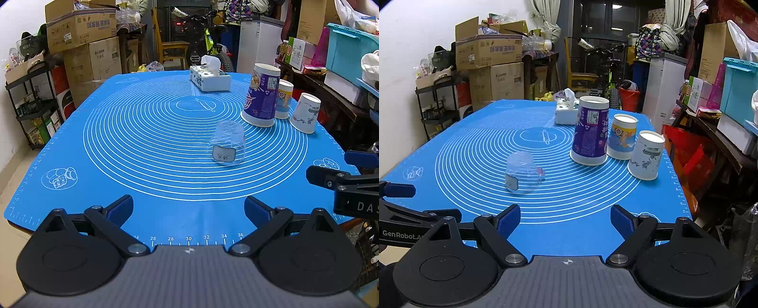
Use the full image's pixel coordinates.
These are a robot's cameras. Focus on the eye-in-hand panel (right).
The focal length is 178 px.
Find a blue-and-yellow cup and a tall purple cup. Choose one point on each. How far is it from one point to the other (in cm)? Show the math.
Blue-and-yellow cup: at (623, 136), depth ≈ 34.2 cm
Tall purple cup: at (589, 131), depth ≈ 31.1 cm
Difference in the image plane ≈ 7.2 cm
Depth difference = 34.2 − 31.1 = 3.1 cm
Total distance = √(difference in the image plane² + depth difference²) = √(7.2² + 3.1²) = 7.8 cm
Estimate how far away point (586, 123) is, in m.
0.307
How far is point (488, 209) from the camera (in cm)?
24.0
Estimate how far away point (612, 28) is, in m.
2.318
